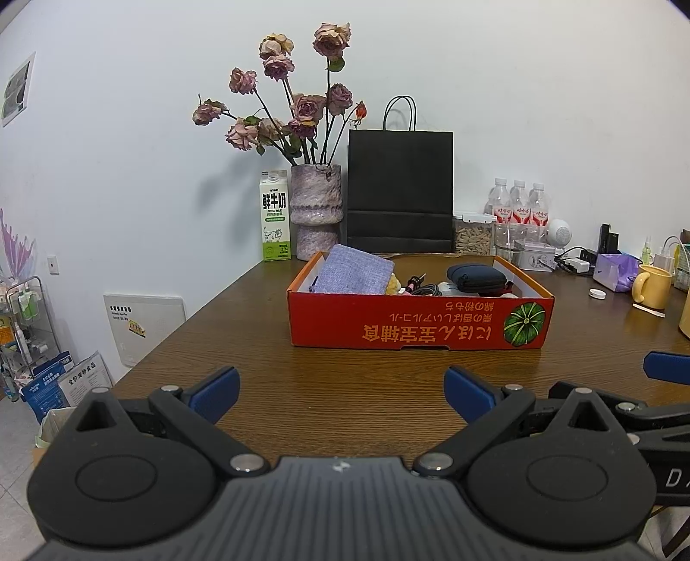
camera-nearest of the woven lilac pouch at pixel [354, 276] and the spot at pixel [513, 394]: the spot at pixel [513, 394]
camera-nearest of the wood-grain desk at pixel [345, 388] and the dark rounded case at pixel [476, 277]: the wood-grain desk
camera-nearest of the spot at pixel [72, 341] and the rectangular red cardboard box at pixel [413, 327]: the rectangular red cardboard box at pixel [413, 327]
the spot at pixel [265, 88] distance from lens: 78.1 cm
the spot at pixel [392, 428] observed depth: 25.5 cm
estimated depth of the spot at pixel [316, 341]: 37.9 cm
